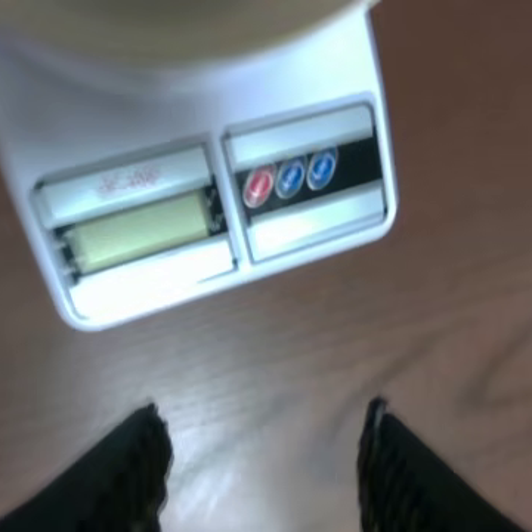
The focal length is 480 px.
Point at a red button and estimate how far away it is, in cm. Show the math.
Position in the image: (259, 185)
Endpoints: (254, 207), (262, 168)
Size in pixels = sqrt((262 - 254)^2 + (207 - 168)^2) = 40 px
True size ≈ 1.6 cm
Depth = focal length * true size / size in pixels = 480 * 1.6 / 40 = 19.2 cm
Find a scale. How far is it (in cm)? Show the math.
Position in the image: (197, 185)
Endpoints: (4, 172), (374, 53)
Size in pixels = sqrt((374 - 4)^2 + (172 - 53)^2) = 389 px
True size ≈ 15.1 cm
Depth = focal length * true size / size in pixels = 480 * 15.1 / 389 = 18.6 cm
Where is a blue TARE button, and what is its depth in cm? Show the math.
Position in the image: (321, 172)
Endpoints: (319, 189), (325, 149)
Size in pixels = sqrt((325 - 319)^2 + (189 - 149)^2) = 40 px
True size ≈ 1.7 cm
Depth = focal length * true size / size in pixels = 480 * 1.7 / 40 = 20.4 cm
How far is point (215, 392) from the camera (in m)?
0.225
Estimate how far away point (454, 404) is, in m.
0.266
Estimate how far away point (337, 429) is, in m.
0.248
